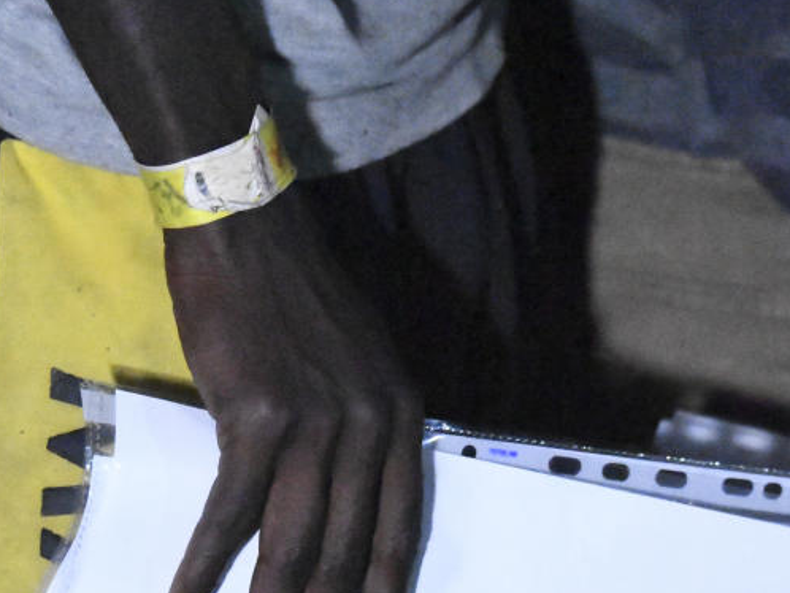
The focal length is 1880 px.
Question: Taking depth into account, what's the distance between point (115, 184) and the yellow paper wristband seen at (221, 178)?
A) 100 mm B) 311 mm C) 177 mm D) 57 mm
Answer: A)

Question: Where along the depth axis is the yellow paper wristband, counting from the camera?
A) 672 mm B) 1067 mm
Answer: A)

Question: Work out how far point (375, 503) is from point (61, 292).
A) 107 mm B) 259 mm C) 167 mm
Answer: C)

